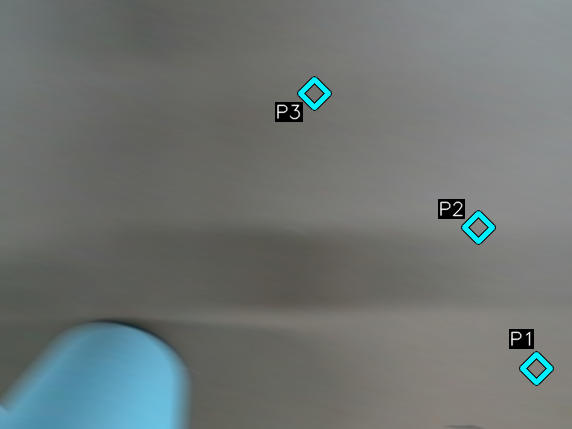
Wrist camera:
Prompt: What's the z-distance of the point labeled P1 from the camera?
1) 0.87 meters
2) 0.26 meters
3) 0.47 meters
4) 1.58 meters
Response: 2

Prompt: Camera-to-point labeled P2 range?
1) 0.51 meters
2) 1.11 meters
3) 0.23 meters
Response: 3

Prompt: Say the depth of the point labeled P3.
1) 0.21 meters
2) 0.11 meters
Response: 1

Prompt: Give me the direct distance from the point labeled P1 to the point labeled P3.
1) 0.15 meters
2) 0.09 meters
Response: 1

